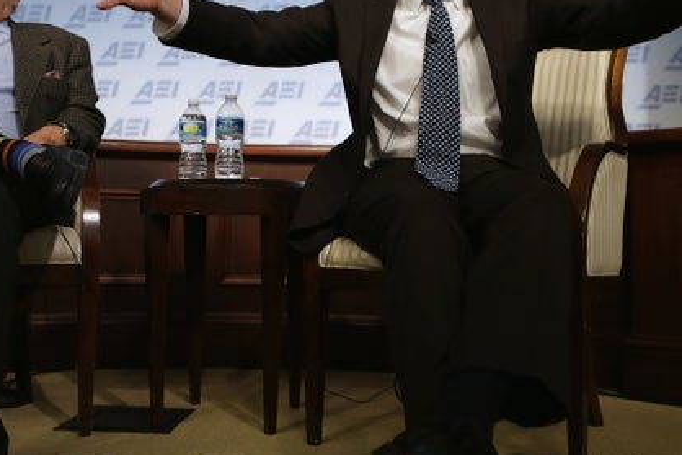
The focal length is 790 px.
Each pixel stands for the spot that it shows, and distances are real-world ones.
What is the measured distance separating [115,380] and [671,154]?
1.88 metres

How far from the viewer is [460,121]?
5.16 ft

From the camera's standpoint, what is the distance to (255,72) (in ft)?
12.5

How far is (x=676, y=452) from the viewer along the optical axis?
170cm

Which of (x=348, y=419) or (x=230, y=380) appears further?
(x=230, y=380)

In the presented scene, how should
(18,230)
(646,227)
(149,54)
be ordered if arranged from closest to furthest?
1. (18,230)
2. (646,227)
3. (149,54)

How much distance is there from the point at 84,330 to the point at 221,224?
46.8 inches

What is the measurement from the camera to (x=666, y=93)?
368 centimetres

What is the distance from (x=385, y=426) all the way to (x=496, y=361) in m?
0.93

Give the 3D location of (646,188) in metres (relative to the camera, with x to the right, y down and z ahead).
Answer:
(0.92, -0.12, 2.34)

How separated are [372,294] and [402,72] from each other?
4.72 feet

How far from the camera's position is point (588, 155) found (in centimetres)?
181

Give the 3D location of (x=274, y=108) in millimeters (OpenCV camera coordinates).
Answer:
(-314, -572, 3788)

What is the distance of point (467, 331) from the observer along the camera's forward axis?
3.76 feet

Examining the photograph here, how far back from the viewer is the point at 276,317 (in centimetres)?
192

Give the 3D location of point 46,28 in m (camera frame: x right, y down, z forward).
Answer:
(-0.82, -0.56, 2.23)

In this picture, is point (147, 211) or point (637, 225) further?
point (637, 225)

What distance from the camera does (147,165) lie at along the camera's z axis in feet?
9.93

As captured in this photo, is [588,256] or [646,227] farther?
[646,227]

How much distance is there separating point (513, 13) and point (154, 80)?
257 centimetres

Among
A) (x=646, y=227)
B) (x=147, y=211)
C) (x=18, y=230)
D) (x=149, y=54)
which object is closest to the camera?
(x=18, y=230)

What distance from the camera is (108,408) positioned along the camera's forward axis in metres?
2.15

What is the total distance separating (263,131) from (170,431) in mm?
2098
